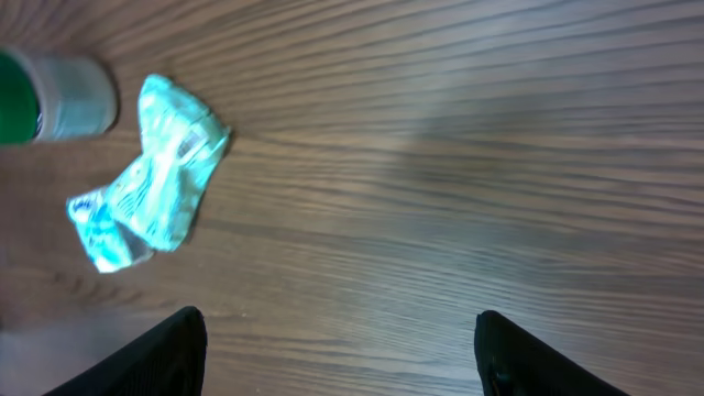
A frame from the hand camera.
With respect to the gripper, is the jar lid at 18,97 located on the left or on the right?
Left.
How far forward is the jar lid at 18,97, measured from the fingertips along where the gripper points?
Approximately 166 millimetres.
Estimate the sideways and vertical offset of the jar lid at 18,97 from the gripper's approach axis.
220 millimetres to the left, 34 millimetres up.
